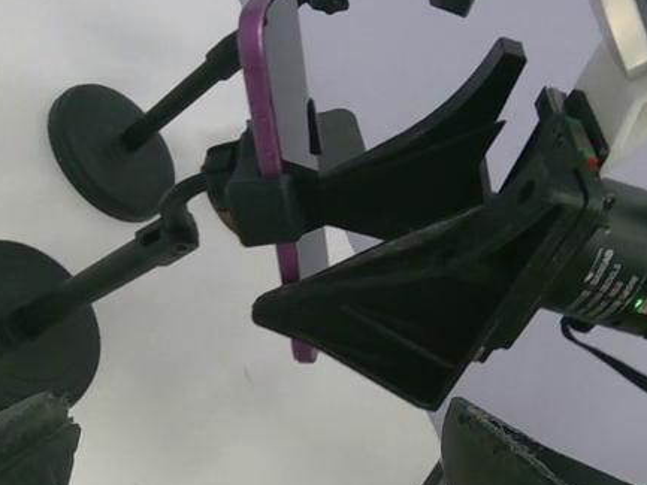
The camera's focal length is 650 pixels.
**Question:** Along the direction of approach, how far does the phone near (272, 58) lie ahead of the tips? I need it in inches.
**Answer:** about 5.2 inches

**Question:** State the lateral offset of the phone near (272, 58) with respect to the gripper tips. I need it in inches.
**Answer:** right 0.1 inches

